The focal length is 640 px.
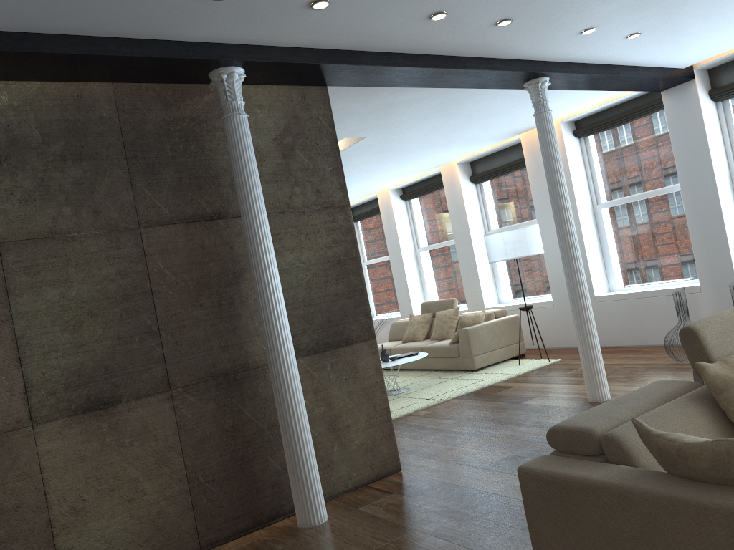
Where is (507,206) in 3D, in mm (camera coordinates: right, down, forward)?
(2162, -1051, 9755)

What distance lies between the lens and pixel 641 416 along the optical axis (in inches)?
98.5

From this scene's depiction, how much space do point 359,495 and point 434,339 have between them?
517cm

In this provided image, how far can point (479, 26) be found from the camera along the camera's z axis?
4.38 metres

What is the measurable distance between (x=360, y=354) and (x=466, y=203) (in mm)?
5901

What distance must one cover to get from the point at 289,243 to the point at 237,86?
1088mm

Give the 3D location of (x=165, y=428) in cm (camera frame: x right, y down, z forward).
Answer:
(-121, 92, 380)

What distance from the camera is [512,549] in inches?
122

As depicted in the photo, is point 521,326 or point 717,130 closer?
point 717,130

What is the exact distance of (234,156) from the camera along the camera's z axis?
3980 millimetres

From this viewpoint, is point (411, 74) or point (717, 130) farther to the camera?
point (717, 130)

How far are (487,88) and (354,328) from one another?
8.31ft

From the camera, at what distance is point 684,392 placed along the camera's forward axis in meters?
2.77

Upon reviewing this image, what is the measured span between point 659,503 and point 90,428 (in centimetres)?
294

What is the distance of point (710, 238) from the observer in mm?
6936

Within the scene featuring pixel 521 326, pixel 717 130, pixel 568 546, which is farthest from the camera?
pixel 521 326

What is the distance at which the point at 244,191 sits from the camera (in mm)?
3963

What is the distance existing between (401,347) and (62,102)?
21.5ft

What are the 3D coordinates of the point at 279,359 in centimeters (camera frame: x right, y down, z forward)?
(-54, 53, 394)

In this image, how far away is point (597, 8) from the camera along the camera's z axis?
447 cm

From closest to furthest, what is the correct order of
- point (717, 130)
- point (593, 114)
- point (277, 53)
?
point (277, 53) < point (717, 130) < point (593, 114)

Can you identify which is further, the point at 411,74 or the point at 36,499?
the point at 411,74

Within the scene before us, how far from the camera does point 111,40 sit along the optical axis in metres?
3.47
